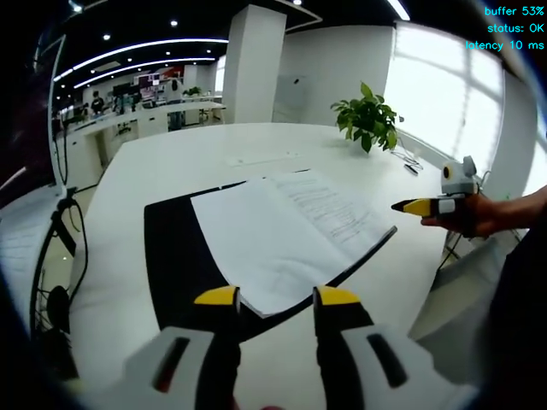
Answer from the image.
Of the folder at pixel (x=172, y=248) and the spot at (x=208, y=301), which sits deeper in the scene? folder at pixel (x=172, y=248)
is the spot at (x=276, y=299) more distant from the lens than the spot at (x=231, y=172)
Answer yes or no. No
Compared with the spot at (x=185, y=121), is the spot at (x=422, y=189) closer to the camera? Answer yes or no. Yes
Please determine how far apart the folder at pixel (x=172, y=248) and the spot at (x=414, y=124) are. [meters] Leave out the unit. 2.677
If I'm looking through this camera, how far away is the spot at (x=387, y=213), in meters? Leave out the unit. 0.414
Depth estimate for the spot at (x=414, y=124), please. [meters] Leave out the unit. 1.651
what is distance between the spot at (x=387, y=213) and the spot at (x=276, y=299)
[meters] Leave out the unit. 0.373
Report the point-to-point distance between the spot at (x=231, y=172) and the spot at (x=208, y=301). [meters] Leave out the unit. 0.436
